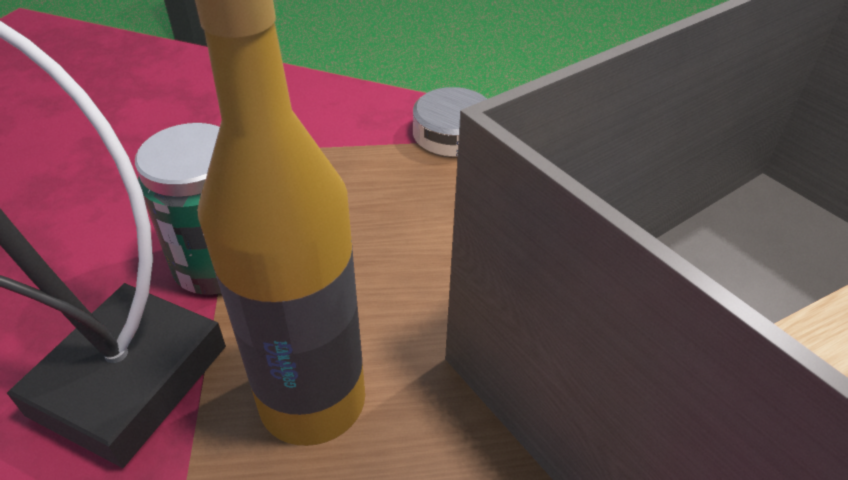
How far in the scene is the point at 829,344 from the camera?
0.414 m

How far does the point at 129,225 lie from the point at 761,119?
1.863 ft

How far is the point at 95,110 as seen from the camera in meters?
0.391

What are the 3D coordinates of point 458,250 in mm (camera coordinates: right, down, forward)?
(21, 6, 404)

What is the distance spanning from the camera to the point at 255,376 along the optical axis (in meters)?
0.397

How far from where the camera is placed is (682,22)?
412 mm

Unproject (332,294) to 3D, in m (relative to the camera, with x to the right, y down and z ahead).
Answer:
(-0.049, 0.029, 0.352)

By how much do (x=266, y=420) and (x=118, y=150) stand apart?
0.196 m

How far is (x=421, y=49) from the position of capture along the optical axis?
2414mm

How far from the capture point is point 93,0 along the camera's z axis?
266.5cm

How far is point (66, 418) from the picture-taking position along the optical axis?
1.367ft

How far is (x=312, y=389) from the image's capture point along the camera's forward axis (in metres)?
0.396

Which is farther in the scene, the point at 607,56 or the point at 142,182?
the point at 142,182

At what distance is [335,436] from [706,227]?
0.380 m

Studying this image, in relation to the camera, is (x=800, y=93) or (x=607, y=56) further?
(x=800, y=93)

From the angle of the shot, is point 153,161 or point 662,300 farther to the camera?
point 153,161

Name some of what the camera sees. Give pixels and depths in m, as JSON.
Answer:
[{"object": "bottle", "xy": [279, 236], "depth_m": 0.309}]

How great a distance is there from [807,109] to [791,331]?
0.879 feet
